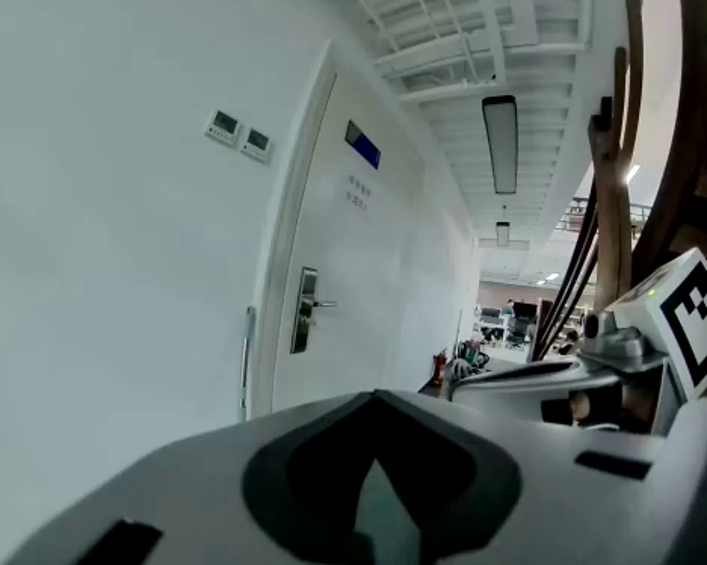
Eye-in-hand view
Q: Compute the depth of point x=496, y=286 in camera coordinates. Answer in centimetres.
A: The camera is 492.4 cm from point x=496, y=286.
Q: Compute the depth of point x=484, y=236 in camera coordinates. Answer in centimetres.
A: The camera is 386.2 cm from point x=484, y=236.
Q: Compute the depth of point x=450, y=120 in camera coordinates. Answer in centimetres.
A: The camera is 160.3 cm from point x=450, y=120.
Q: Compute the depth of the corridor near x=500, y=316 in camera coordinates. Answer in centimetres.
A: The camera is 503.0 cm from the corridor near x=500, y=316.
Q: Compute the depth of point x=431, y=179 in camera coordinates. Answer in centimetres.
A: The camera is 184.5 cm from point x=431, y=179.
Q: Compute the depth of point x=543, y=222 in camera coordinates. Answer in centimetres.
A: The camera is 279.0 cm from point x=543, y=222.
